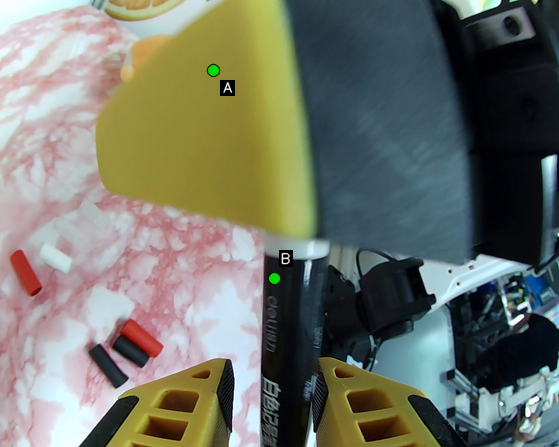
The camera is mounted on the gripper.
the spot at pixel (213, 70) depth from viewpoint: 3.3 cm
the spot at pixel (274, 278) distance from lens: 6.1 cm
